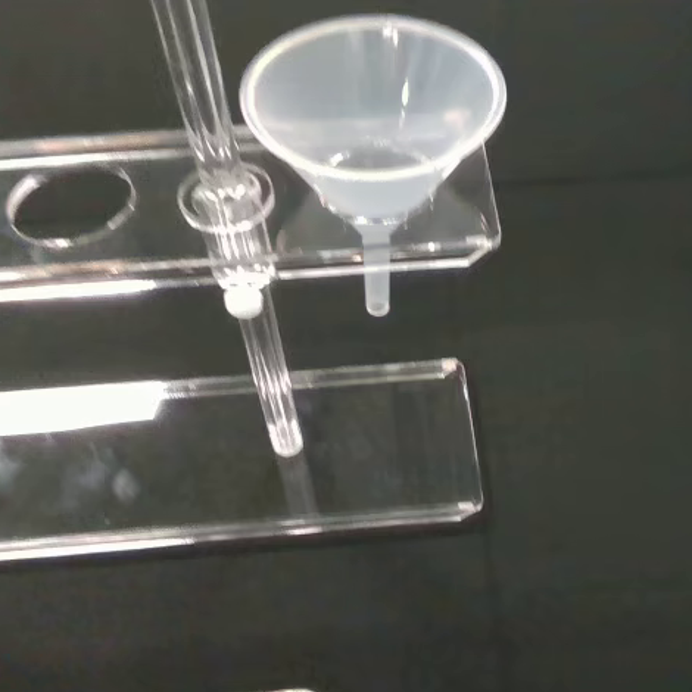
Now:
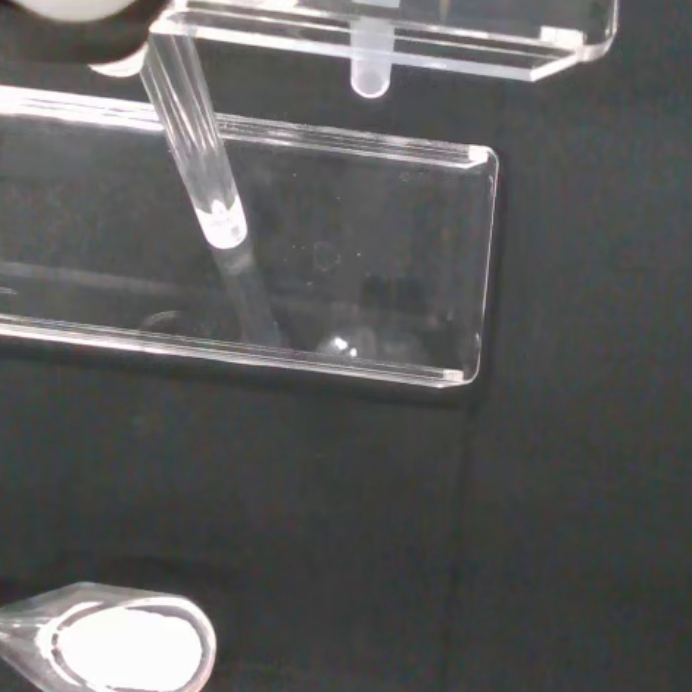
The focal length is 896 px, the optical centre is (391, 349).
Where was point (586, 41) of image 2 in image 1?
[488, 238]
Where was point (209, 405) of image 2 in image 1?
[297, 564]
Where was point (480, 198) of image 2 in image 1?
[457, 391]
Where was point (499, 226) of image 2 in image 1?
[474, 407]
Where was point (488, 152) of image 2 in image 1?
[454, 361]
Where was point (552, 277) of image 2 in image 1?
[519, 433]
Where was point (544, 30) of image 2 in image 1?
[467, 238]
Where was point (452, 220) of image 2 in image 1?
[441, 409]
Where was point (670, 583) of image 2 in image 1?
[658, 622]
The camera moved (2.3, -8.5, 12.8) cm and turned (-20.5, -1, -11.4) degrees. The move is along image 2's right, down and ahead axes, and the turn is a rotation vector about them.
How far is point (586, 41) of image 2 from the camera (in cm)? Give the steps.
Match in image 1: (488, 238)
Lens distortion: small
With the camera's turn undone = (488, 238) rotated by (20.5, 1, 11.4) degrees = (573, -90)
Shift in y = -90 - 41 = -131 px
Pixels from centre = -90 - 349 = -439 px
Depth = (focal length * move down - pixels from centre * move ahead) / shift = (896 * (-8.5) - (-439) * 12.8) / (-131) = (-7616 - (-5619.2)) / (-131) = -1996.8 / (-131) = 15.2 cm
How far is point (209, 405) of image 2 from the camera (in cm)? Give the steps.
Match in image 1: (297, 564)
Lens distortion: small
With the camera's turn undone = (297, 564) rotated by (20.5, 1, 11.4) degrees = (306, 220)
Shift in y = 220 - 405 = -185 px
Pixels from centre = 220 - 349 = -129 px
Depth = (focal length * move down - pixels from centre * move ahead) / shift = (896 * (-8.5) - (-129) * 12.8) / (-185) = (-7616 - (-1651.2)) / (-185) = -5964.8 / (-185) = 32.2 cm
